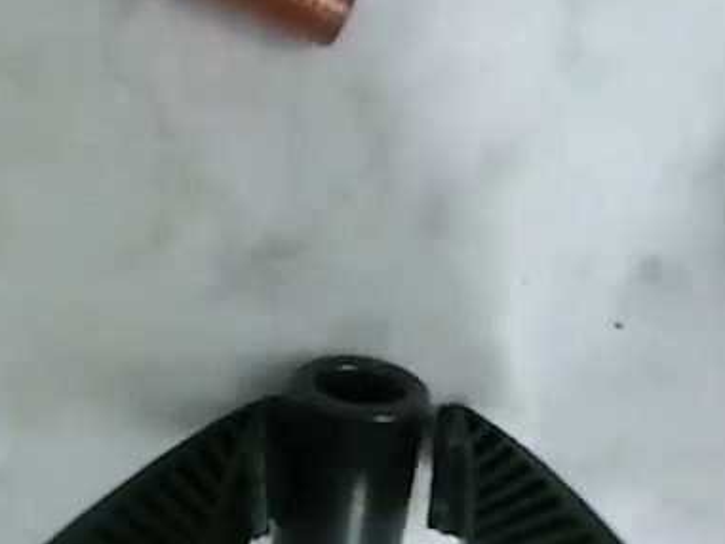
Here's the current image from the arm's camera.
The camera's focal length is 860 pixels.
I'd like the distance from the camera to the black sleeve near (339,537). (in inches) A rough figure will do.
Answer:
5 inches
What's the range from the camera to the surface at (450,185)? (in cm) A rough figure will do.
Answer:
12 centimeters
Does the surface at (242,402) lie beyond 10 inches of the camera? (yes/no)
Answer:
no
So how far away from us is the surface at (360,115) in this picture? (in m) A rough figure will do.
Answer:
0.12 meters
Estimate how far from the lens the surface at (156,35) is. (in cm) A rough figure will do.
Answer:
12 centimeters
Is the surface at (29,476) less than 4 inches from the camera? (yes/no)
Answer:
no
